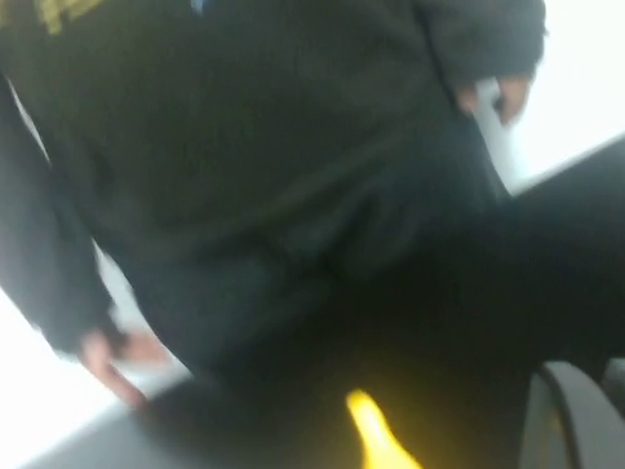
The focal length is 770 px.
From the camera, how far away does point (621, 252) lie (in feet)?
1.364

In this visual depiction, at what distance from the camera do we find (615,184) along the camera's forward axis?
46.6cm

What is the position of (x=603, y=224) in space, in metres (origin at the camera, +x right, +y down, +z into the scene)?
(0.162, -0.005, 0.442)

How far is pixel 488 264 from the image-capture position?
1.556ft

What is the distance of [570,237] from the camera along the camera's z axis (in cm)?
45.2

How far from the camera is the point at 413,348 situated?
453 mm

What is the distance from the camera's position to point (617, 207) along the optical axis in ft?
1.468

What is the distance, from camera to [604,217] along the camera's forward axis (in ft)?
1.466

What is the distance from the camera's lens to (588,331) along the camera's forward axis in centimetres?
38.5

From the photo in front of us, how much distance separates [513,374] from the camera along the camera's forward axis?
392mm

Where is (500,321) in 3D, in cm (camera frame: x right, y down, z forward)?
(10.3, 4.8, 42.8)
